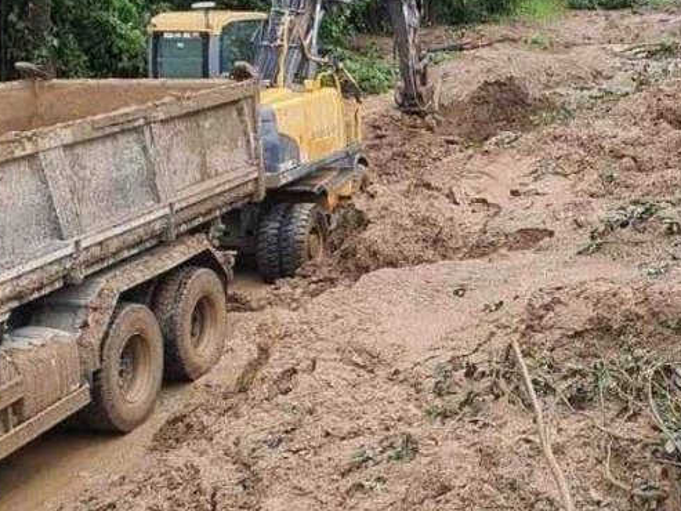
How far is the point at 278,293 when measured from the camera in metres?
11.3

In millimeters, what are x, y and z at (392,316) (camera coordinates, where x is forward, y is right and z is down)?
(9902, 427, 499)

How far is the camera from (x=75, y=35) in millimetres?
19531

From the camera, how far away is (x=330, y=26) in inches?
975

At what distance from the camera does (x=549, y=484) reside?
6.55 metres

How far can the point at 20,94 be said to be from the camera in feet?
34.4

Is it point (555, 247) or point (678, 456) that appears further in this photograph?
point (555, 247)

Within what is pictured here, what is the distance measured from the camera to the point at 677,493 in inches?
233

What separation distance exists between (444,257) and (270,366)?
3.07 meters

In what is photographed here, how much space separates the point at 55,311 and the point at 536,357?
3.20 metres

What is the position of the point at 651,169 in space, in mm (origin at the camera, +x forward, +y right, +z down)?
(14367, 3713, -1030)

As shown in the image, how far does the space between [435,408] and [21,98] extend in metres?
4.82

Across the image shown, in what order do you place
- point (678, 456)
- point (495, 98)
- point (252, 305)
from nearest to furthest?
point (678, 456)
point (252, 305)
point (495, 98)

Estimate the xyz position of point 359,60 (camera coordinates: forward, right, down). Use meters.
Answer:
(25.97, 0.41, -4.19)

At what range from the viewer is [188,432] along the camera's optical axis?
8.32 metres

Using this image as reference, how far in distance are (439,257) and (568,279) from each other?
2.01 m

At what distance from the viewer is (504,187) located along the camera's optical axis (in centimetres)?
1479

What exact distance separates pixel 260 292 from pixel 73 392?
3812 millimetres

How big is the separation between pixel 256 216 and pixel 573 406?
5.17 metres

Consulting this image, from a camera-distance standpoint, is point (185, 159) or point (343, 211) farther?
point (343, 211)

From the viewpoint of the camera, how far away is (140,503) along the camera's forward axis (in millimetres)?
7323

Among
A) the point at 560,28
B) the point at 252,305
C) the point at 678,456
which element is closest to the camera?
the point at 678,456

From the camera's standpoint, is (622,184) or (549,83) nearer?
(622,184)
